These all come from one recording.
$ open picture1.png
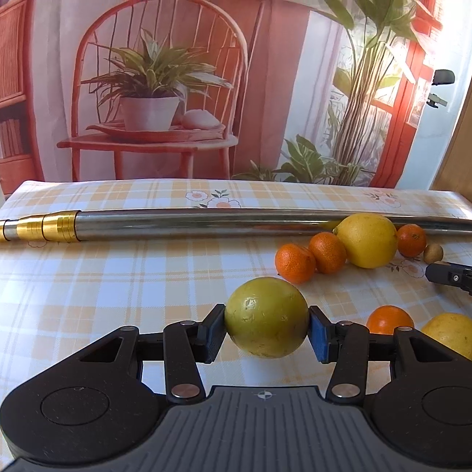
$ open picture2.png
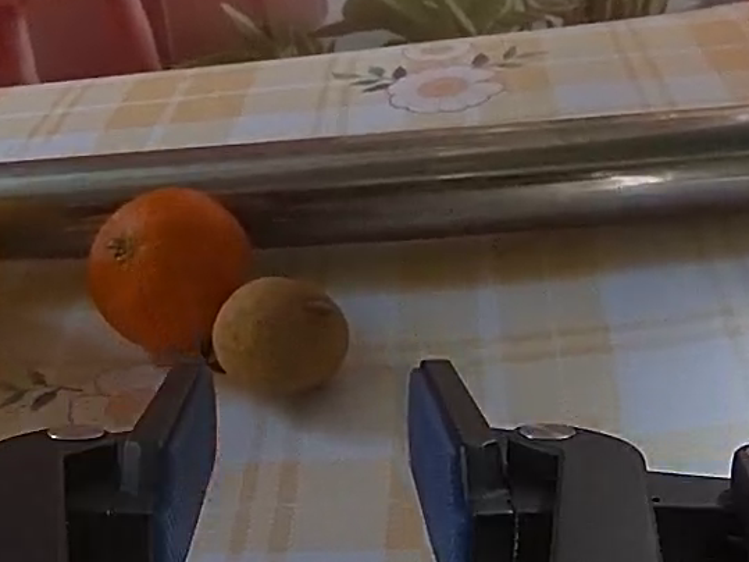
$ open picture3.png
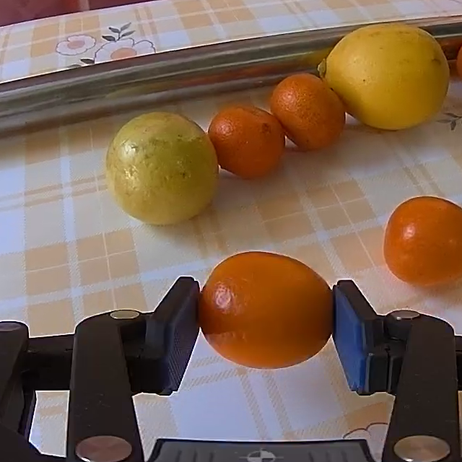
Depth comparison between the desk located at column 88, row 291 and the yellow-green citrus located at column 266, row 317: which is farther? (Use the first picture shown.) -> desk
